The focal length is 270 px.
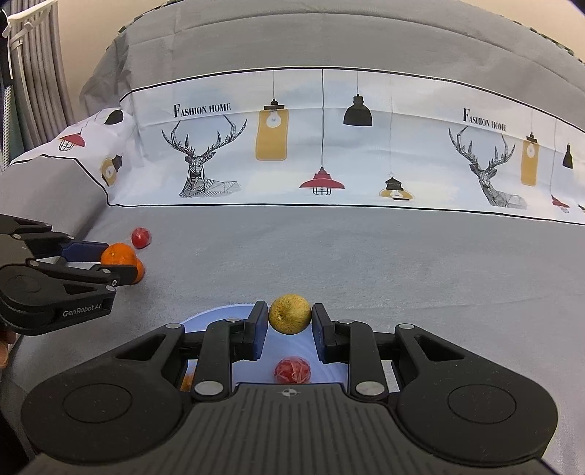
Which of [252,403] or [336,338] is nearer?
[252,403]

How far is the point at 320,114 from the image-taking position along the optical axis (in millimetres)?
496

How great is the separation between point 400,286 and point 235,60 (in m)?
0.52

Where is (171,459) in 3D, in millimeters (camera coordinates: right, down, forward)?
(-21, 38, 34)

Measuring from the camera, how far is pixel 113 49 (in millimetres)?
473

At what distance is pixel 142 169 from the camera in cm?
56.0

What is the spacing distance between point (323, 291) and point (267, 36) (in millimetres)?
496

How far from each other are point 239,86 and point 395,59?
32.8 centimetres

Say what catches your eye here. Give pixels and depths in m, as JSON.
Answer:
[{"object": "yellow fruit", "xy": [290, 313], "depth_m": 0.140}, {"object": "wrapped red fruit", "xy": [293, 370], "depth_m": 0.216}]

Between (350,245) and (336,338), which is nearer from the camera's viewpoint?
(336,338)

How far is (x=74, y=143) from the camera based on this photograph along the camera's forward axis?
1.318 feet

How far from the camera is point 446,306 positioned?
28.3 centimetres

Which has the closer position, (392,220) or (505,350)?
(505,350)

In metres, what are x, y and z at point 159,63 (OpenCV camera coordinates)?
(-0.288, -0.405, 0.456)

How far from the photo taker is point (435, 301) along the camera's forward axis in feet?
0.95

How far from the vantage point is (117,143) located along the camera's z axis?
1.598 ft

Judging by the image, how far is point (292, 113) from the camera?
0.50 m

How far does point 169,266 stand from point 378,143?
0.44 metres
